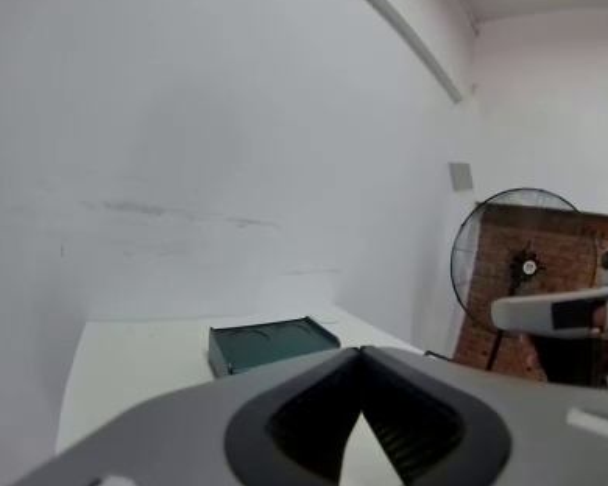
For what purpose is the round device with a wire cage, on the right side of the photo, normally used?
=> It is normally used to circulate air and cool a space.
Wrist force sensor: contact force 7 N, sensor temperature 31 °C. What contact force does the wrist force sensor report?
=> The wrist force sensor reports a contact force of 7 N.
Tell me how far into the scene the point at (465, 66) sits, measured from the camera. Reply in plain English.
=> Roughly 1255mm.
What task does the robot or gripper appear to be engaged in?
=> Possibly approaching a dark green box
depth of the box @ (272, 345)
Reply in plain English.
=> Close to 464mm.
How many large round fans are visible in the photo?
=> One fan
